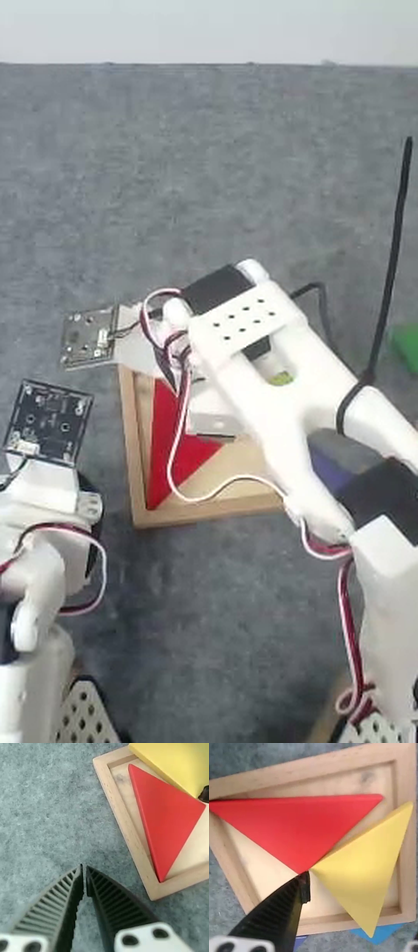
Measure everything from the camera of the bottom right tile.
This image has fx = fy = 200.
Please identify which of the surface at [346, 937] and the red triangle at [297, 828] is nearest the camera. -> The red triangle at [297, 828]
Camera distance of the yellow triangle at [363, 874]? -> 125 millimeters
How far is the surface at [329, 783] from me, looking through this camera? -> 112 millimeters
